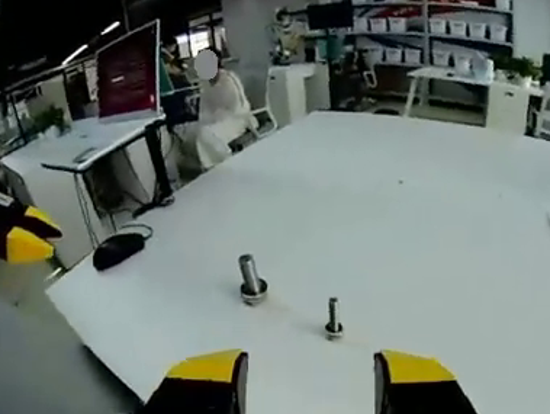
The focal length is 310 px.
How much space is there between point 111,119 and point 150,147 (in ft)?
0.525

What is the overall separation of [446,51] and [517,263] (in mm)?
5478

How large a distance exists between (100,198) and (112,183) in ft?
0.572

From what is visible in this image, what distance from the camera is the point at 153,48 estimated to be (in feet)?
2.122

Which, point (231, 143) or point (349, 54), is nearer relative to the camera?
point (231, 143)

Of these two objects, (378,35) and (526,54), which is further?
(378,35)

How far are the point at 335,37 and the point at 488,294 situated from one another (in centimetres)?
458.5

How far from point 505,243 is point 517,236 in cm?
4.2

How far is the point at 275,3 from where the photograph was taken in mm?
5399

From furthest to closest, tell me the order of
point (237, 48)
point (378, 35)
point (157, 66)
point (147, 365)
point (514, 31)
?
point (237, 48), point (378, 35), point (514, 31), point (157, 66), point (147, 365)

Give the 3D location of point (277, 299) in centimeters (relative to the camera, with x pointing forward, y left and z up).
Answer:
(38.9, -0.3, -12.2)

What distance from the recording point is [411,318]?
1.063 ft

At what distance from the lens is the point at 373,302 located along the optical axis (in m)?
0.358

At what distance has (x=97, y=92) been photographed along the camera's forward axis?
0.850 meters

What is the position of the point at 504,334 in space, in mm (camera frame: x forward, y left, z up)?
(265, -271, -151)

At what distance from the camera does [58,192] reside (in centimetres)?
175.3

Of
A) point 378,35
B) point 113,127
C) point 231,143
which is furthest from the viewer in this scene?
point 378,35

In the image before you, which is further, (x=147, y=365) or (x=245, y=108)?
(x=245, y=108)

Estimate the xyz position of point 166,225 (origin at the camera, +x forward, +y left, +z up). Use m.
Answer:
(0.602, 0.224, -0.037)

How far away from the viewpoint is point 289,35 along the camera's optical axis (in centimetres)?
477.8

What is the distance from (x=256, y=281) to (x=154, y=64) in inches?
23.35

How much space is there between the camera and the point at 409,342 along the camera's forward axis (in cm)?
29.6

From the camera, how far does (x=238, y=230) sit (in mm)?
551
